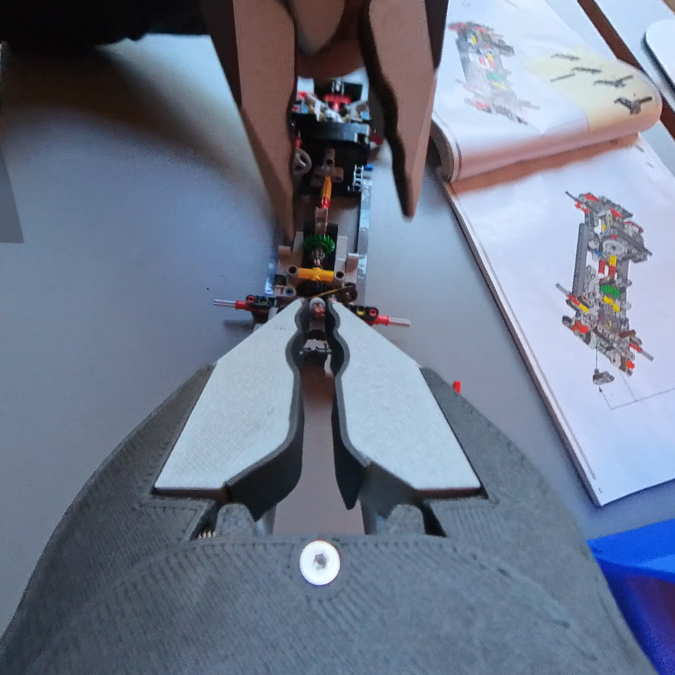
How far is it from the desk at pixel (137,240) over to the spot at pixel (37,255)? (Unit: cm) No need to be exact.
7 centimeters.
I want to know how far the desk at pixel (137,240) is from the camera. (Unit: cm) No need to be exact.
25 centimeters.
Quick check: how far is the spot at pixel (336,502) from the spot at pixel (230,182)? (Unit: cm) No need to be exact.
26 centimeters.
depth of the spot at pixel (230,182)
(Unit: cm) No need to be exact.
27 centimeters.
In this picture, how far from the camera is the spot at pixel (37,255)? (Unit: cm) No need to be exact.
24 centimeters.
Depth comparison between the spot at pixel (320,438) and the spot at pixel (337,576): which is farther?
The spot at pixel (320,438).
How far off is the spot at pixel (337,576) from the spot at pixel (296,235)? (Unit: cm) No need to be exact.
23 centimeters.
